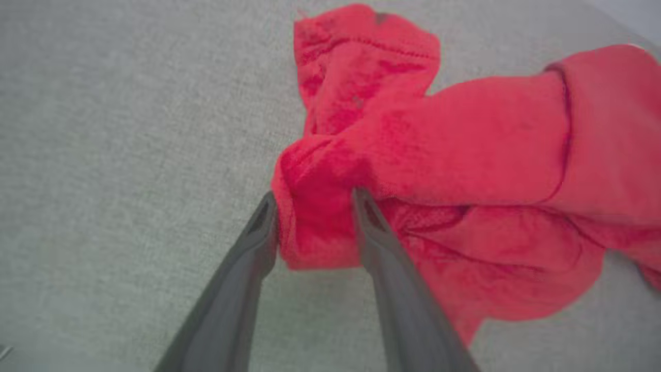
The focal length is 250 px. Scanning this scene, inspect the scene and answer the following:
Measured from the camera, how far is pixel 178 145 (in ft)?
0.424

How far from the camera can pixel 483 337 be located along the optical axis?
13.5 centimetres

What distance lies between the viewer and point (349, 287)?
0.421 ft

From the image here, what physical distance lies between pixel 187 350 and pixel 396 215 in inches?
3.82

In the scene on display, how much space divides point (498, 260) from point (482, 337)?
5.0 cm

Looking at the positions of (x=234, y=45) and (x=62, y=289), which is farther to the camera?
(x=234, y=45)

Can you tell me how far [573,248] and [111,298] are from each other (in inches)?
8.79

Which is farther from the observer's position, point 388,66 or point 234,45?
point 234,45

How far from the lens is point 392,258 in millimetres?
74

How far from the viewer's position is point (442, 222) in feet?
0.405

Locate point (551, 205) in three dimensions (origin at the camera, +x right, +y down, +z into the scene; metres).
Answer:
(0.102, 0.013, 0.112)

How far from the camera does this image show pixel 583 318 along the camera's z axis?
0.148 meters

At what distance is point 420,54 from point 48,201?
0.197 metres

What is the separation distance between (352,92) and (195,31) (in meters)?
0.106

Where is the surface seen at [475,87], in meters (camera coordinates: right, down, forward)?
(0.069, -0.043, 0.117)

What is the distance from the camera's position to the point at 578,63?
115mm

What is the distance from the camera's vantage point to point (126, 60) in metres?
0.137

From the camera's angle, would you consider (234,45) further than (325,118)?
Yes

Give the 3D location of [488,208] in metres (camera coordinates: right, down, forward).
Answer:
(0.077, 0.015, 0.120)

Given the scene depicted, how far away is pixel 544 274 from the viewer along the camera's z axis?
0.124 meters

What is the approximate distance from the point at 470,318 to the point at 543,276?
0.141ft
